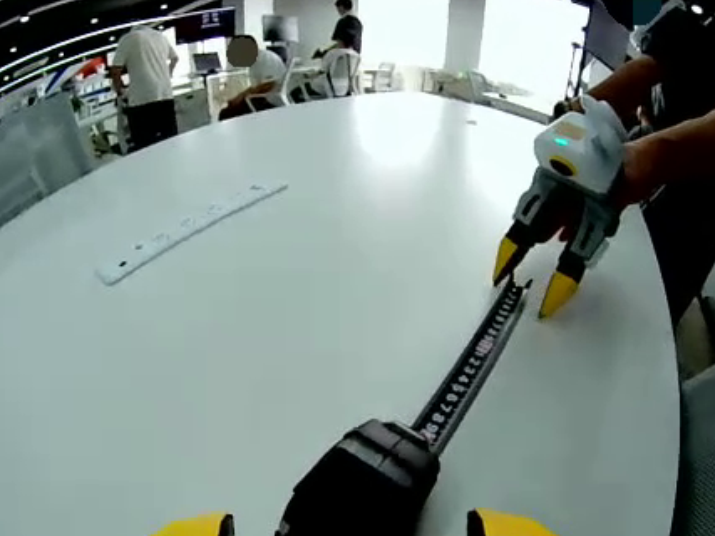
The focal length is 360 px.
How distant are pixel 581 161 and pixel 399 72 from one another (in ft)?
18.855

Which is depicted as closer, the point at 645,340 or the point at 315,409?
the point at 315,409

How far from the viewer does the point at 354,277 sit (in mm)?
344

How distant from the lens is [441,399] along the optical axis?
0.761ft

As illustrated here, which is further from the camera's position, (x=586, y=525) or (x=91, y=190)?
(x=91, y=190)

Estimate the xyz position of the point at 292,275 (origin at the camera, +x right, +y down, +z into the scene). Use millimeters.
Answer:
(-63, 6, 343)

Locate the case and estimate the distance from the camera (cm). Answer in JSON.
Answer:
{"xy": [354, 503], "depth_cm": 10.9}

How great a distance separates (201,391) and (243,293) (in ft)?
0.359

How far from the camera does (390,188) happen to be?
0.535m

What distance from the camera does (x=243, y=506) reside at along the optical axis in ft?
0.535

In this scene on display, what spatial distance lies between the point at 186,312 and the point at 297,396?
140mm

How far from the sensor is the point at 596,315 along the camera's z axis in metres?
0.321

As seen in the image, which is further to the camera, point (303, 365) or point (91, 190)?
point (91, 190)

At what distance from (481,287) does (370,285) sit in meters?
0.111

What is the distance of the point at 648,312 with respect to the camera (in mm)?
338

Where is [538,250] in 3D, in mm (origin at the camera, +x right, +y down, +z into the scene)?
(231, -31, 420)

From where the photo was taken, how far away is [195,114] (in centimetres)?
326.2

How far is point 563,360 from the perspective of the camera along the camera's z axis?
10.49 inches
